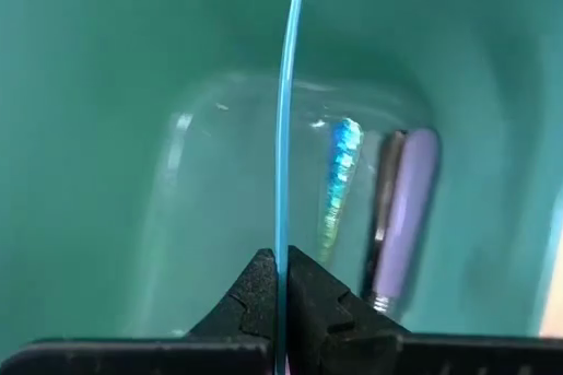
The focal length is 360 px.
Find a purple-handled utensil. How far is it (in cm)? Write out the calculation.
Location: (401, 208)
Edge pixels: (388, 217), (421, 224)
Size in pixels = sqrt((421 - 388)**2 + (224 - 217)**2) = 34 px
Real size ~ 1.7 cm
Depth = focal length * real size / size in pixels = 360 * 1.7 / 34 = 18.0 cm
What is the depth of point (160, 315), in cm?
21.0
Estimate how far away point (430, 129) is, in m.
0.177
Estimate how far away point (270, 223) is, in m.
0.196
